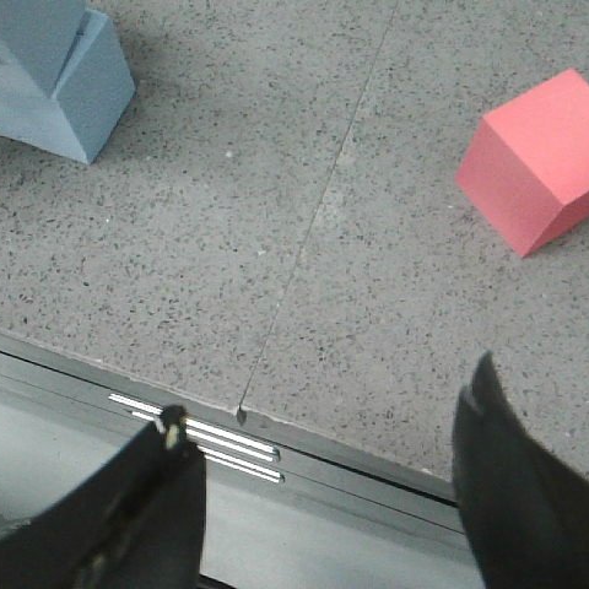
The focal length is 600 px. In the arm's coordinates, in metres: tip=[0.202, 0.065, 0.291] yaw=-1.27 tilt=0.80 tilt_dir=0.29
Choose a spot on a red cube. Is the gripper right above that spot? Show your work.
Red cube: pixel (552, 153)
Going straight down, the gripper lands at: (322, 552)
Gap right in the image: about 0.114 m
Gap up in the image: about 0.159 m
Image right, in the arm's axes = (cos(yaw), sin(yaw)) = (cos(-1.27), sin(-1.27)) = (0.296, -0.955)
Image up, in the arm's axes = (-sin(yaw), cos(yaw)) = (0.955, 0.296)
Move = gap right * image right + gap up * image up = 0.114 * (0.296, -0.955) + 0.159 * (0.955, 0.296) = (0.186, -0.062) m
Target = tip + move = (0.202, 0.065) + (0.186, -0.062) = (0.388, 0.003) m
Distance to move = sqrt(0.186^2 + (-0.062)^2) = 0.196 m
Lined up (within 0.02 m)? 0.196 >= 0.02, so no
